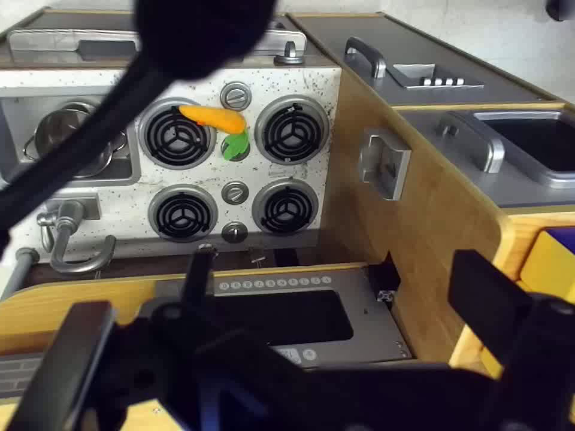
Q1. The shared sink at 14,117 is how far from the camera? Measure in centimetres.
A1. 66.5 centimetres

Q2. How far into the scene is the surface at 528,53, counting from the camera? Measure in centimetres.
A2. 132.5 centimetres

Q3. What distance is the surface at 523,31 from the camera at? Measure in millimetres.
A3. 1289 millimetres

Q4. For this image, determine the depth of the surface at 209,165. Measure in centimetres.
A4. 79.2 centimetres

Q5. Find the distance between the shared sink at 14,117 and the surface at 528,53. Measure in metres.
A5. 1.345 metres

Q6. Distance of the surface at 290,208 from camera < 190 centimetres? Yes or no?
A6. Yes

